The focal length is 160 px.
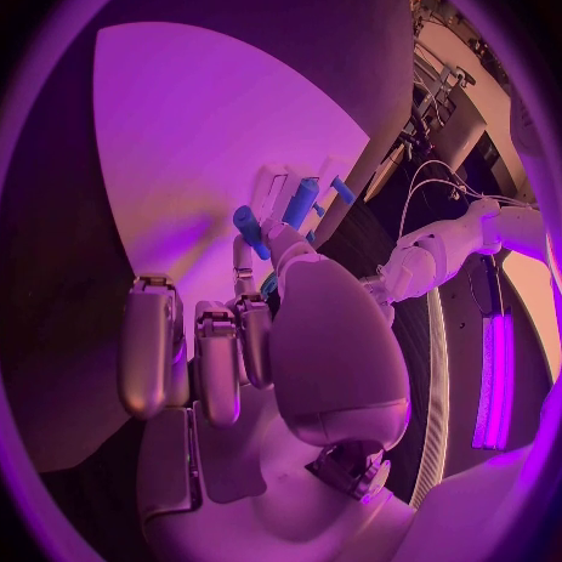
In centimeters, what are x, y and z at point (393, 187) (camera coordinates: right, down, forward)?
(183.5, -121.8, 212.3)

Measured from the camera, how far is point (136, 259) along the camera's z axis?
0.268 feet

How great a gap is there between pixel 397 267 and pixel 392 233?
109.57 inches

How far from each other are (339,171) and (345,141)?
2.18 inches

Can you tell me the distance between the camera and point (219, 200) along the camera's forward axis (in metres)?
0.114

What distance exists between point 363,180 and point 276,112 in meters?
0.523

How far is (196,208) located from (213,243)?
4.2 cm

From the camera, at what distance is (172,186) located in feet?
0.249

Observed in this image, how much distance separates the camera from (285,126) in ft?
0.357

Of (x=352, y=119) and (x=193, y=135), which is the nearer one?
(x=193, y=135)

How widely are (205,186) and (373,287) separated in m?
0.351

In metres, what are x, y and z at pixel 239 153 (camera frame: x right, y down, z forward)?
(-0.028, -0.071, 0.098)

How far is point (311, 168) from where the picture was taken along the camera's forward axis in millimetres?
180

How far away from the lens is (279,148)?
0.402 ft

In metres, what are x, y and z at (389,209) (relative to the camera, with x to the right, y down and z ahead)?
(1.817, -0.967, 2.301)

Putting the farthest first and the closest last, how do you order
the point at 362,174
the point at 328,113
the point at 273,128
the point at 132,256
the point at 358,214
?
the point at 358,214, the point at 362,174, the point at 328,113, the point at 273,128, the point at 132,256

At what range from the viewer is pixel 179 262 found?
0.120 metres

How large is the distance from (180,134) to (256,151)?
0.060 meters

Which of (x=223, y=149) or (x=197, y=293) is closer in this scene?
(x=223, y=149)

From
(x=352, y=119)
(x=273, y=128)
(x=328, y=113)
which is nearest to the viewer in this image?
(x=273, y=128)

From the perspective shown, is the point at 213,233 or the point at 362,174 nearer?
the point at 213,233

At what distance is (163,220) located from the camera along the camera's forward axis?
0.276 feet

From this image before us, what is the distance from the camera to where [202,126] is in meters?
0.066
